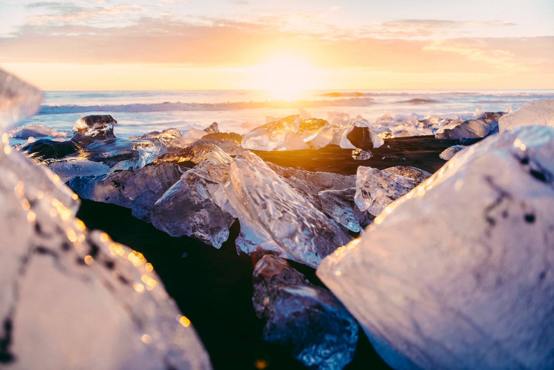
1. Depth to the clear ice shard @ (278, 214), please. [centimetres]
162.5
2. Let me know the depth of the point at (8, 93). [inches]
53.9
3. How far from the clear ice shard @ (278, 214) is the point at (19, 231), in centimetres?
79.5
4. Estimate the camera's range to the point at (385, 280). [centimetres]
140.5
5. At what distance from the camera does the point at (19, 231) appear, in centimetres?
129.2
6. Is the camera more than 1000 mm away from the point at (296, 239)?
Yes.
